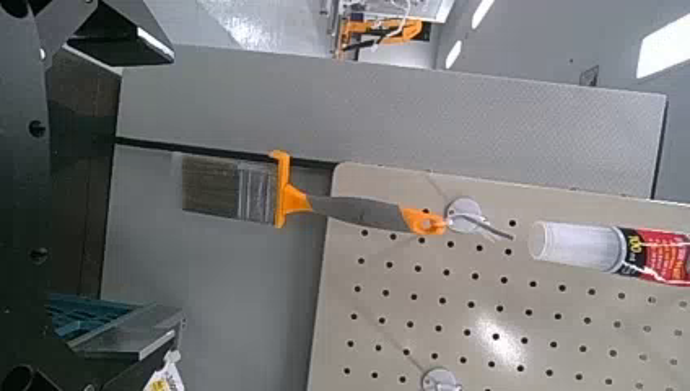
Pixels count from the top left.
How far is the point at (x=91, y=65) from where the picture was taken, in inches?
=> 14.5
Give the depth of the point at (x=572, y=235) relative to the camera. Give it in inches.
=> 9.1
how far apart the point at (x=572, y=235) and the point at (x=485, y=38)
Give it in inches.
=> 119.3
